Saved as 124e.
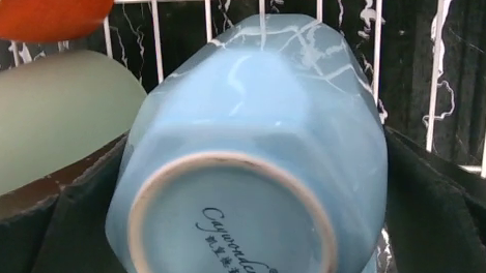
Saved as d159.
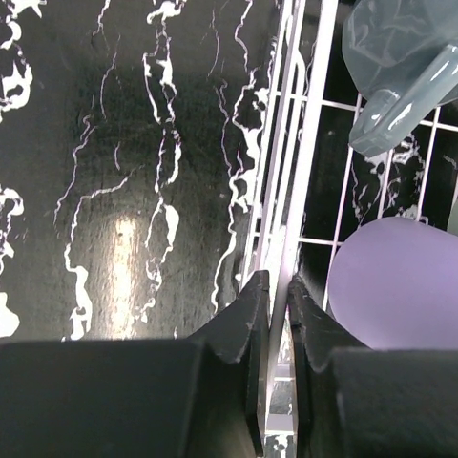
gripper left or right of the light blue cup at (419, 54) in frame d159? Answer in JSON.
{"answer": "left"}
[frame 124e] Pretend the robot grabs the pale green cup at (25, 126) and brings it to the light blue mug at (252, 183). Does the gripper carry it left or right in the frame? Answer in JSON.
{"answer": "right"}
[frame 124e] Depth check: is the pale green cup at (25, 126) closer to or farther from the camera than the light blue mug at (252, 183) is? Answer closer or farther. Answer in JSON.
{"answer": "farther"}
